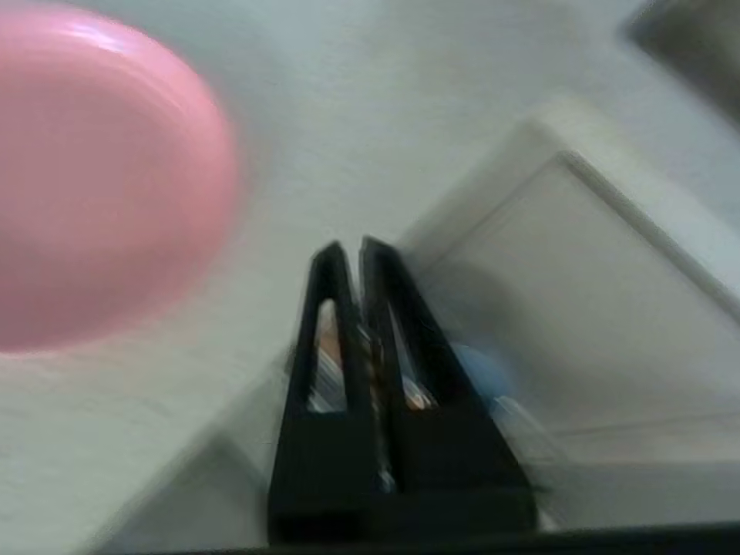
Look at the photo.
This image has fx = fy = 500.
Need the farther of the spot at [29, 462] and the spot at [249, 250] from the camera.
spot at [249, 250]
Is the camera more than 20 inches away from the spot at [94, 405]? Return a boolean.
false
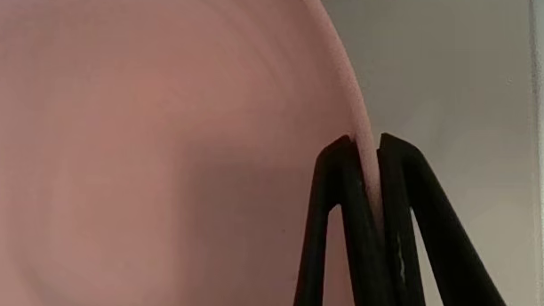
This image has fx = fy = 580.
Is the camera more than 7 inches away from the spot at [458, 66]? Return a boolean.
true
